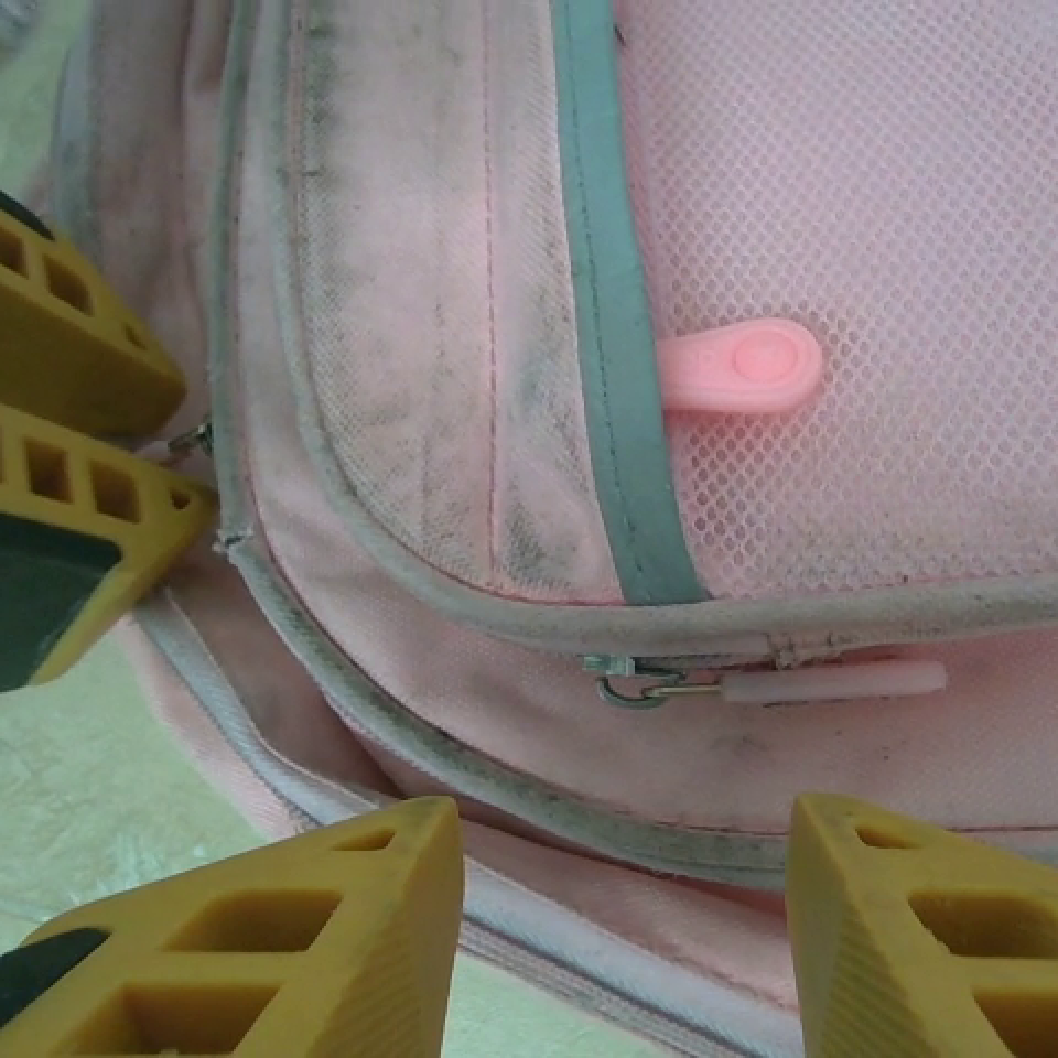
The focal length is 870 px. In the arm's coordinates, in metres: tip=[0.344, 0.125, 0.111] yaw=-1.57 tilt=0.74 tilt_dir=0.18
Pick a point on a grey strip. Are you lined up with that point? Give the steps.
Grey strip: at (613, 331)
Where the gripper would land if lowered straight down: (662, 817)
Gap right in the picture ≈ -0.002 m
Gap up in the picture ≈ 0.061 m
Picture right, in the arm's axes = (cos(yaw), sin(yaw)) = (cos(-1.57), sin(-1.57)) = (0.001, -1.000)
Picture up, in the arm's axes = (-sin(yaw), cos(yaw)) = (1.000, 0.001)
Move = gap right * picture right + gap up * picture up = -0.002 * (0.001, -1.000) + 0.061 * (1.000, 0.001) = (0.061, 0.002) m
Target = tip + move = (0.344, 0.125) + (0.061, 0.002) = (0.405, 0.127) m
Length of the move = sqrt(0.061^2 + 0.002^2) = 0.061 m
Lined up (within 0.02 m)? 0.061 >= 0.02, so no
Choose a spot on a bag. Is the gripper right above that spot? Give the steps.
Bag: at (829, 358)
Where the gripper would land if lowered straight down: (662, 817)
Gap right in the picture ≈ 0.025 m
Gap up in the picture ≈ 0.059 m
Picture right, in the arm's axes = (cos(yaw), sin(yaw)) = (cos(-1.57), sin(-1.57)) = (0.001, -1.000)
Picture up, in the arm's axes = (-sin(yaw), cos(yaw)) = (1.000, 0.001)
Move = gap right * picture right + gap up * picture up = 0.025 * (0.001, -1.000) + 0.059 * (1.000, 0.001) = (0.059, -0.025) m
Target = tip + move = (0.344, 0.125) + (0.059, -0.025) = (0.403, 0.100) m
Length of the move = sqrt(0.059^2 + (-0.025)^2) = 0.064 m
Lined up (within 0.02 m)? 0.064 >= 0.02, so no
